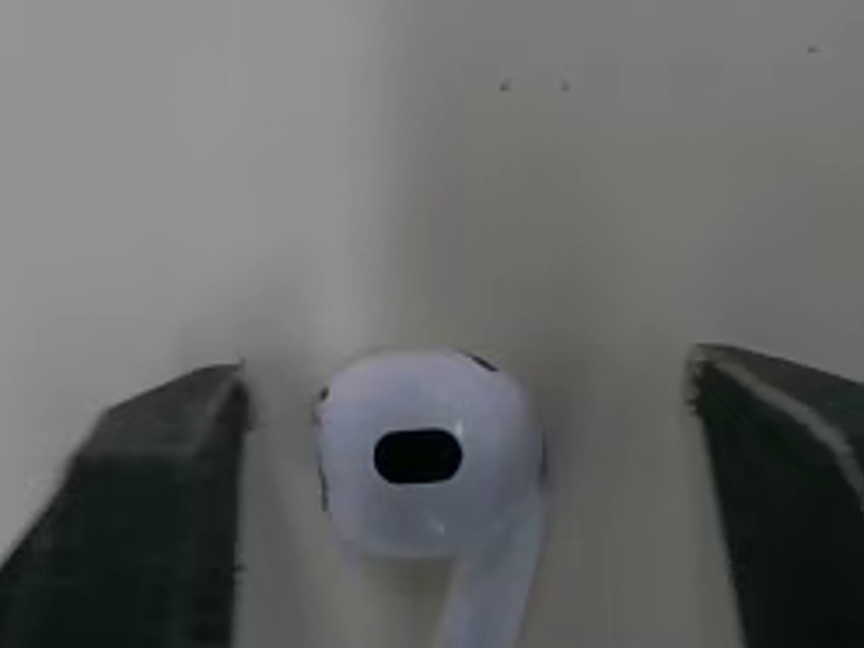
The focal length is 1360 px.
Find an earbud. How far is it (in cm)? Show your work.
Pixel: (432, 471)
Endpoints: (337, 534), (543, 534)
Size in pixels = 543 - 337 = 206 px
Real size: about 1.6 cm
Distance from the camera = focal length * real size / size in pixels = 1360 * 1.6 / 206 = 10.6 cm
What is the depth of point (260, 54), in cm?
10.0
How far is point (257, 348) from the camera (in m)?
0.105
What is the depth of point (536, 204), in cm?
10.2
